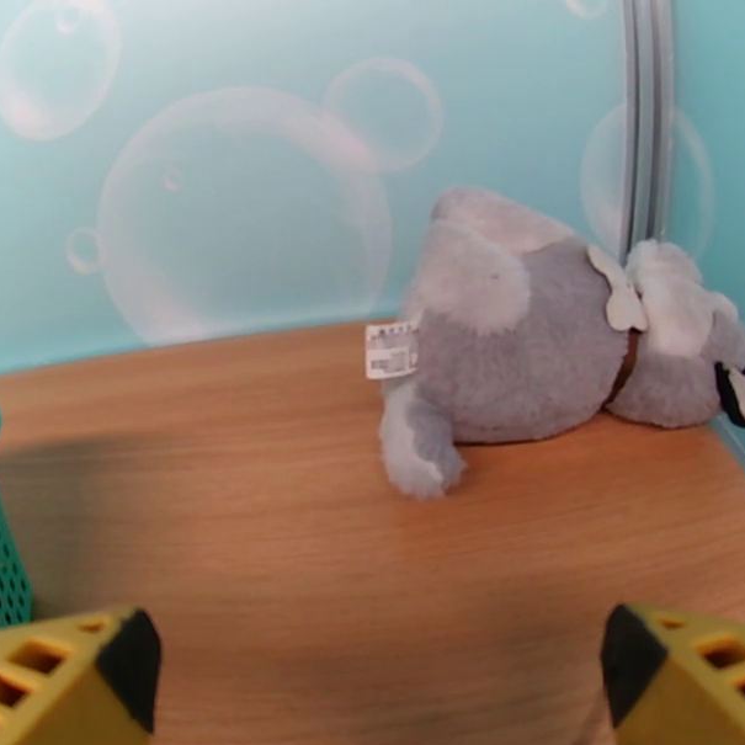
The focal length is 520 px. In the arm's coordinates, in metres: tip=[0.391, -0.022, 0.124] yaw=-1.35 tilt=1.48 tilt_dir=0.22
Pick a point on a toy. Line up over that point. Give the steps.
Toy: pixel (548, 339)
Going straight down, the gripper lands: below the image
Error right in the image ≈ 0.078 m
Error up in the image ≈ 0.169 m
Image right, in the arm's axes = (cos(yaw), sin(yaw)) = (cos(-1.35), sin(-1.35)) = (0.219, -0.976)
Image up, in the arm's axes = (-sin(yaw), cos(yaw)) = (0.976, 0.219)
Move = error right · image right + error up · image up = 0.078 · (0.219, -0.976) + 0.169 · (0.976, 0.219) = (0.182, -0.039) m
New position = tip + move = (0.391, -0.022) + (0.182, -0.039) = (0.573, -0.061) m
Length of the move = √(0.182² + (-0.039)²) = 0.186 m
Already lined up (within 0.02 m)? 0.186 ≥ 0.02, so no
